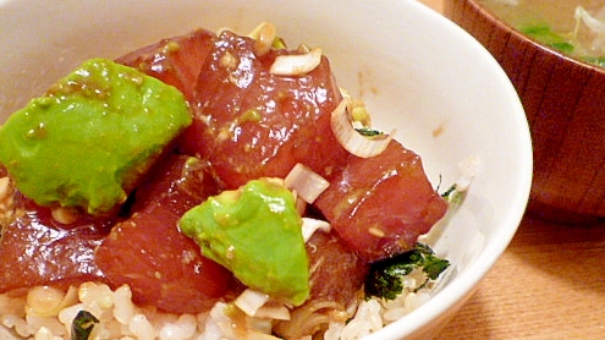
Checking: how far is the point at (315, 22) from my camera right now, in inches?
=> Approx. 10.3 inches
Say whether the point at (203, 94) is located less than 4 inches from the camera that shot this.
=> No
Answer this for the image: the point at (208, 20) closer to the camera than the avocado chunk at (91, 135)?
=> No
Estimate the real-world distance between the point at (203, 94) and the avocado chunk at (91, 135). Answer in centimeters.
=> Approx. 3.2 centimeters
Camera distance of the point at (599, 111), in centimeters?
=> Approx. 24.5 centimeters
